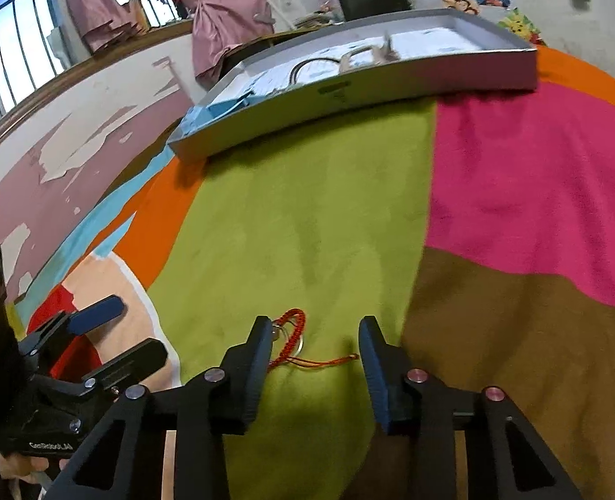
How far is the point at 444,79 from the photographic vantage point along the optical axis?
0.455ft

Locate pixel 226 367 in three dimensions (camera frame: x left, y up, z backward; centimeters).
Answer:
(2.8, -4.0, -8.3)

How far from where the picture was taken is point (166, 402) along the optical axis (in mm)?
66

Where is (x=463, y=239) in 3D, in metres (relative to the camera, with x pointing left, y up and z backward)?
(-0.079, 0.005, -0.121)

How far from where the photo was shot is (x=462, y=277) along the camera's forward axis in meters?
0.12

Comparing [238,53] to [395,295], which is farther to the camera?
[238,53]

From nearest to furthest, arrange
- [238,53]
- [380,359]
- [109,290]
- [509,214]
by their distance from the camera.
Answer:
[380,359], [509,214], [109,290], [238,53]

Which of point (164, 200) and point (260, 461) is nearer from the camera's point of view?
point (260, 461)

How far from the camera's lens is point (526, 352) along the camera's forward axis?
0.08 m

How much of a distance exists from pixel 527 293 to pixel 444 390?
7.4cm

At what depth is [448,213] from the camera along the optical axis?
5.05 inches

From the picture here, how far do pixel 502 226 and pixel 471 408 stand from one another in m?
0.09

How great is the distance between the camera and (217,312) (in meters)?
0.17

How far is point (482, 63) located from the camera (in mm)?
119

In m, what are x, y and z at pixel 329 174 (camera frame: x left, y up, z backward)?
(-0.015, 0.051, -0.178)

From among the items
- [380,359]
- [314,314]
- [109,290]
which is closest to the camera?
[380,359]

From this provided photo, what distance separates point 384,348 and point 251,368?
0.05 meters

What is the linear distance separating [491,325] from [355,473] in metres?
0.09

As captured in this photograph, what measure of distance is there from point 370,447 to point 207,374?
0.08 m

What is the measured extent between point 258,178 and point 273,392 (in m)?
0.16

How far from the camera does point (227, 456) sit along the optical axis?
0.11 meters

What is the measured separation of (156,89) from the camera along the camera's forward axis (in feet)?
2.81
